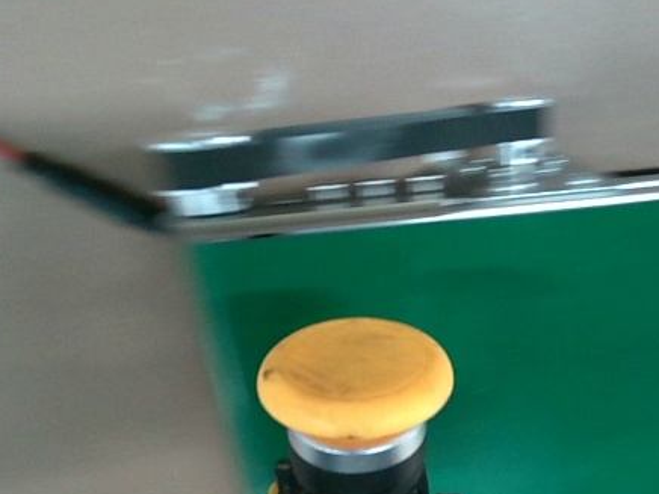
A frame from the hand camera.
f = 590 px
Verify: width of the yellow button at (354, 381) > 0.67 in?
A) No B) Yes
B
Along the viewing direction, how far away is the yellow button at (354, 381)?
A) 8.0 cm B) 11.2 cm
B
